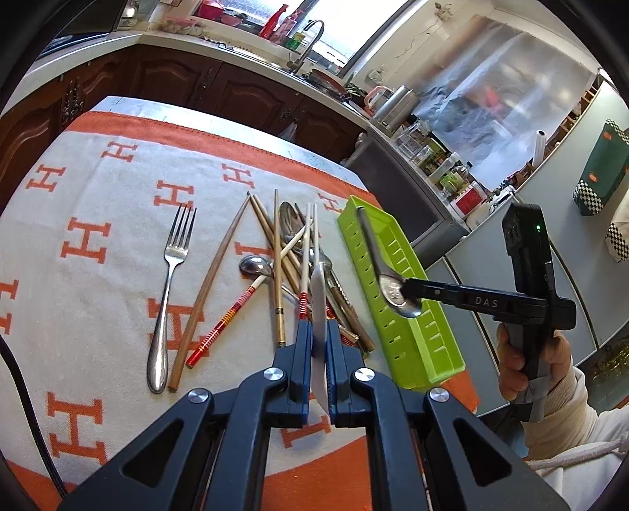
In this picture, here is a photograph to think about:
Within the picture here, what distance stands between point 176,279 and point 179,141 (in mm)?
238

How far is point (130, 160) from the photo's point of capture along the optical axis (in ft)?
0.692

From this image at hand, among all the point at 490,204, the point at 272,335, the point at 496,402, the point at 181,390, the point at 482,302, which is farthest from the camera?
the point at 490,204

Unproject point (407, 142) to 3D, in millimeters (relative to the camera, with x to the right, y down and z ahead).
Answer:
(447, -591, 977)

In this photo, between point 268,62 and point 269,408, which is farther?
point 268,62

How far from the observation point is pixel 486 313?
15.2cm

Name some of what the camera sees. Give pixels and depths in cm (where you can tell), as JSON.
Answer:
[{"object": "table knife", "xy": [319, 315]}, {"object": "fork", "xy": [160, 347], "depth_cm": 13.9}, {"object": "long brown chopstick", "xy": [205, 290], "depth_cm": 18.6}, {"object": "green tray", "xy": [417, 334]}]

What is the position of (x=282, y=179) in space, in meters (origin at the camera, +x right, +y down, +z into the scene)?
(-0.050, -0.143, 0.376)

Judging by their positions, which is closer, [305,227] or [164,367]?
[164,367]

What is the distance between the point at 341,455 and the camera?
16.0 cm

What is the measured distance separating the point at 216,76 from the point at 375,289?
35.09 inches

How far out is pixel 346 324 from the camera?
0.853 ft

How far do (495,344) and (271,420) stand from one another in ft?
2.538

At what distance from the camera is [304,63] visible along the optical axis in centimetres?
102.0

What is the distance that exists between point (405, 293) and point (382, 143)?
2.997ft

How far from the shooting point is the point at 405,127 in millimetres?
1091

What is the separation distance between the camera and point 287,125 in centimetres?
90.2

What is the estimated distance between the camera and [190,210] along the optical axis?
0.228 metres
